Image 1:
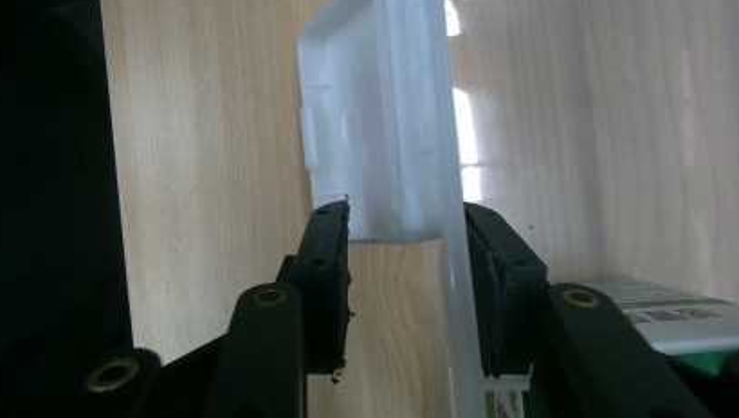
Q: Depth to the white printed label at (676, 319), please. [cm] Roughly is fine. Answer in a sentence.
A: It's roughly 11 cm from the lens.
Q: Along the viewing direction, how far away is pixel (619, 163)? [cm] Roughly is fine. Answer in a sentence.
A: Its depth is about 17 cm.
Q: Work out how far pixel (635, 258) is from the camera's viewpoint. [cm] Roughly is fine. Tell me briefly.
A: About 17 cm from the camera.
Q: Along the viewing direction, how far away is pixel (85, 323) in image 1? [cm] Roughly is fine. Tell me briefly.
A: 22 cm, roughly.
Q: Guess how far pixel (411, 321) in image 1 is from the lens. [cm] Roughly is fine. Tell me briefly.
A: Close to 17 cm.
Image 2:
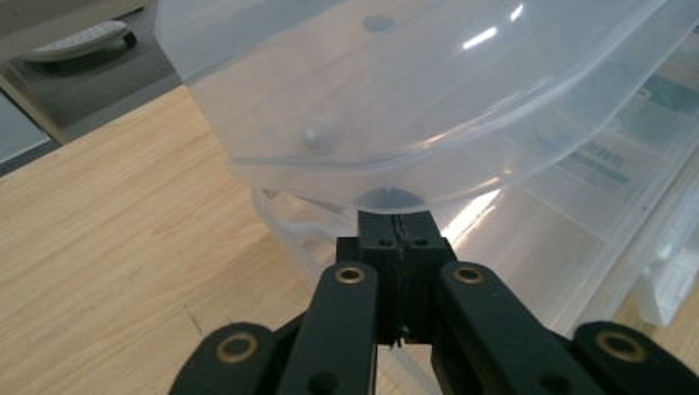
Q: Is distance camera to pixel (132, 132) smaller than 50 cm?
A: yes
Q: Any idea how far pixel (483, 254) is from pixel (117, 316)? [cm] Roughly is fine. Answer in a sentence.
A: It comes to 29 cm.
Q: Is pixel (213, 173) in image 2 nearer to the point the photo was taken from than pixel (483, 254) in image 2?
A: no
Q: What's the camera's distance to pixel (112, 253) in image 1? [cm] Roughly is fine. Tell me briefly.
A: Somewhere near 21 cm.
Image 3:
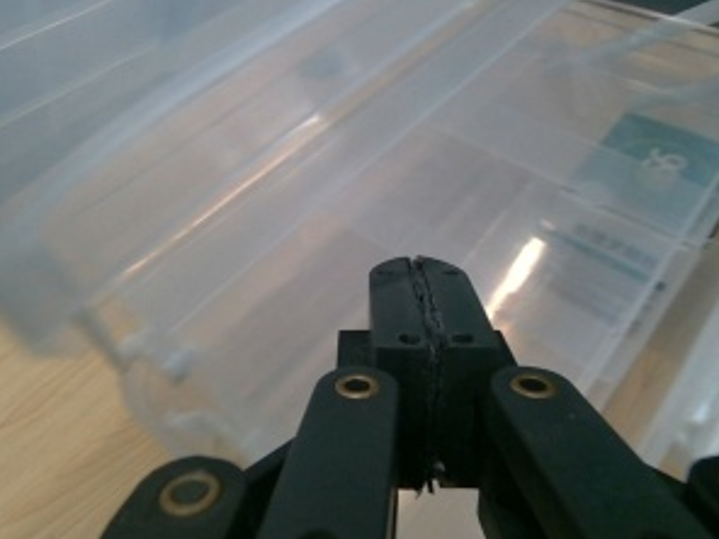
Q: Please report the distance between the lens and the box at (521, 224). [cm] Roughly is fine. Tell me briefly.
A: Around 37 cm.
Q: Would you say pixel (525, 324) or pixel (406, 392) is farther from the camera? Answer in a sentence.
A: Pixel (525, 324) is further away.
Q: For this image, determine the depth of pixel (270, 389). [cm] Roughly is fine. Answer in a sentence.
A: Its depth is about 31 cm.
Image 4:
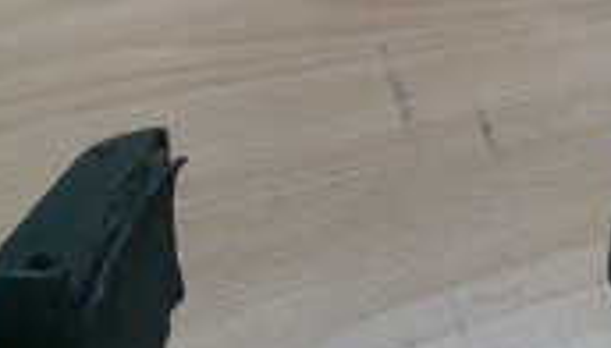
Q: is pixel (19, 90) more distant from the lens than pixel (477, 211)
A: yes
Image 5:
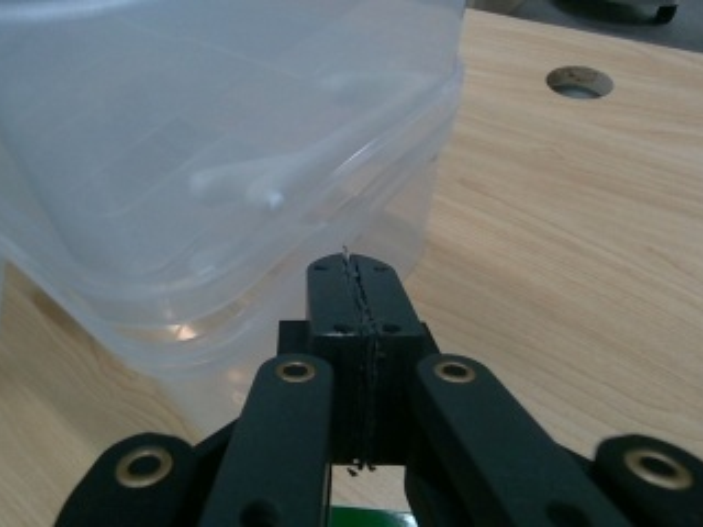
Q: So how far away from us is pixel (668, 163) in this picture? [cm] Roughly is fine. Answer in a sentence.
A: It's about 34 cm away.
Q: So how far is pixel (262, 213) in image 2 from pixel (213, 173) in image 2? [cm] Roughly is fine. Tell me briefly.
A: Close to 8 cm.
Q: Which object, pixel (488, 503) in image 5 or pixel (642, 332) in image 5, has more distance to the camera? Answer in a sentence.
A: It's pixel (642, 332) in image 5.
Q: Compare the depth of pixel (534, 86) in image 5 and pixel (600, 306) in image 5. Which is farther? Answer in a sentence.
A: Pixel (534, 86) in image 5 is the farther one.
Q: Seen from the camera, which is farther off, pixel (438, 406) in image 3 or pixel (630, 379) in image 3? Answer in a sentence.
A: It's pixel (630, 379) in image 3.
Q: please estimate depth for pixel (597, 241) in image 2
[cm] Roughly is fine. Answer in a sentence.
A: It's 29 cm away.
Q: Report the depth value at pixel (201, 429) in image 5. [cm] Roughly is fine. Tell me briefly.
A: Roughly 23 cm.
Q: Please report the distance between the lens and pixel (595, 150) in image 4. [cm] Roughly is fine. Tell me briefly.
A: Depth: 22 cm.
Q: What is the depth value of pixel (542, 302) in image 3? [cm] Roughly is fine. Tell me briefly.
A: Around 33 cm.
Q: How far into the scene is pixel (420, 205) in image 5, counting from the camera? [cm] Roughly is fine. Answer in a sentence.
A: The depth is 26 cm.
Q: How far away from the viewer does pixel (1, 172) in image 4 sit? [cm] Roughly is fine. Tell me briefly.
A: Approximately 23 cm.
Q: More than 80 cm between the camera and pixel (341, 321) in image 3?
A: no
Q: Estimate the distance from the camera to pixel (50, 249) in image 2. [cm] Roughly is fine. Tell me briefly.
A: 31 cm or so.
